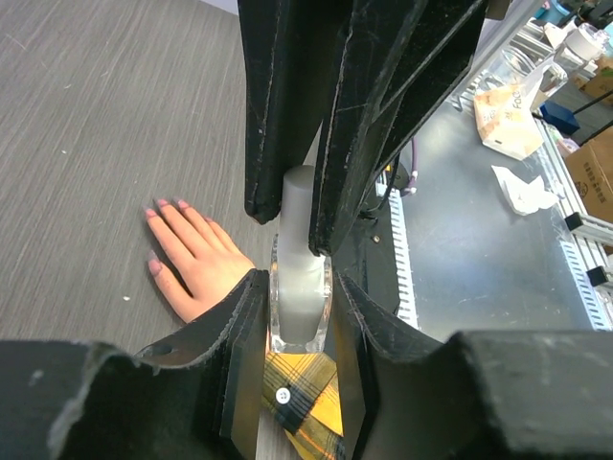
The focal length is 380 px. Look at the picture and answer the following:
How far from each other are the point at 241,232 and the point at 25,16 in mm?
374

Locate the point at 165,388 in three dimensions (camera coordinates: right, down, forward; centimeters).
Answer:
(-1.8, 1.9, 4.6)

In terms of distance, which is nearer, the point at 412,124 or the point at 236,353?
the point at 236,353

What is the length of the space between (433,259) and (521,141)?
0.374 m

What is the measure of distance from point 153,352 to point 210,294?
0.271m

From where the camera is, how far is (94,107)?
0.423 m

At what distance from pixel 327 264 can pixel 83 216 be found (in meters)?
0.323

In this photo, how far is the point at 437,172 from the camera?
0.620m

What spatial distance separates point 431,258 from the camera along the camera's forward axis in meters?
0.514

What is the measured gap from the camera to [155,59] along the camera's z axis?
49.9cm

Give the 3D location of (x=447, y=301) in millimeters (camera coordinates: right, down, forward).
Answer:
(182, 90, 486)

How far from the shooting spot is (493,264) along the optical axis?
22.03 inches

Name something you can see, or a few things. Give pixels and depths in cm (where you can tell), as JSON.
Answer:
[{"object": "small clear bottle", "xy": [302, 302]}, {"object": "cap", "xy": [299, 211], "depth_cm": 10.2}]

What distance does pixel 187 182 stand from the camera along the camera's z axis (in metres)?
0.422

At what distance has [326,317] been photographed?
0.394 ft

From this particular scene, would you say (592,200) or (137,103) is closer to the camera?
(137,103)

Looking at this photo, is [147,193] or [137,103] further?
[137,103]

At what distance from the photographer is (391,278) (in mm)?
466
